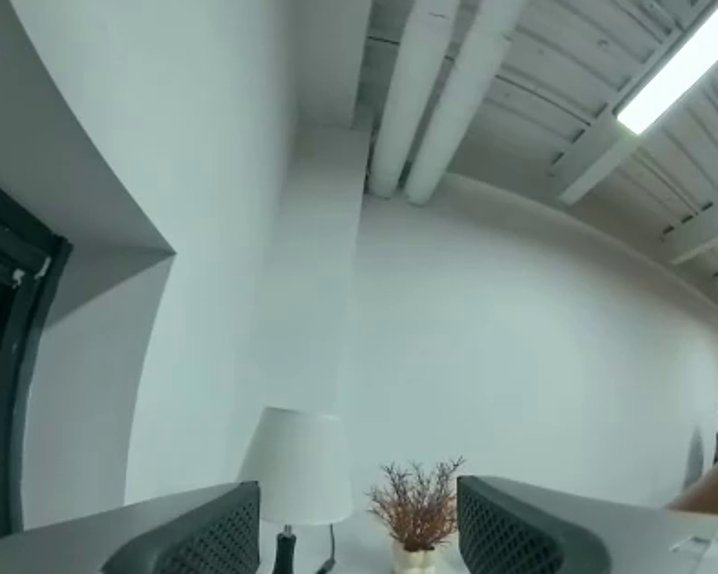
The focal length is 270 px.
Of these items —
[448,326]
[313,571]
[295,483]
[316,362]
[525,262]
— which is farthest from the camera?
[525,262]

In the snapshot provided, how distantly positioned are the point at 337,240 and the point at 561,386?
1.50 meters

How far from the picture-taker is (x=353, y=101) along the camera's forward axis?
1.35 metres

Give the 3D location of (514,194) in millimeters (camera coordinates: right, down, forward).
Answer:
(995, -622, 1662)

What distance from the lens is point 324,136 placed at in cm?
144.8

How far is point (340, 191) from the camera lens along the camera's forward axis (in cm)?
132.5

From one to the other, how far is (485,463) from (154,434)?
141.3cm

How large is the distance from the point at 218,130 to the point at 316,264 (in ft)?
2.21

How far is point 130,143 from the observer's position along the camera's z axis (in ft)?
0.97

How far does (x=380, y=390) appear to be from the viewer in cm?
121.1

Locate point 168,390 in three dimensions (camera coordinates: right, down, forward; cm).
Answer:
(-37.0, 18.8, 44.1)

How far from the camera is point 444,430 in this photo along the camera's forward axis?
1.18m

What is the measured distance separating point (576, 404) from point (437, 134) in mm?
1680

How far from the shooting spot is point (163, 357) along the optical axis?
1.397 ft

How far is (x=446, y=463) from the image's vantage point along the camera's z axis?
1.12m

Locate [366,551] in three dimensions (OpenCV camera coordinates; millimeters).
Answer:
(24, 646, 491)

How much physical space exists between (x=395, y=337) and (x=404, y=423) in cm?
41.5

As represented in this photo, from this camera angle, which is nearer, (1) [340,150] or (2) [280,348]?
(2) [280,348]

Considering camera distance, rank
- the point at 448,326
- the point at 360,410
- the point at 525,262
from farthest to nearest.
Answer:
the point at 525,262, the point at 448,326, the point at 360,410

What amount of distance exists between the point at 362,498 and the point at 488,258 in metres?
1.44

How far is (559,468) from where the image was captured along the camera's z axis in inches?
45.78

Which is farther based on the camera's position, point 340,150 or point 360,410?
point 340,150
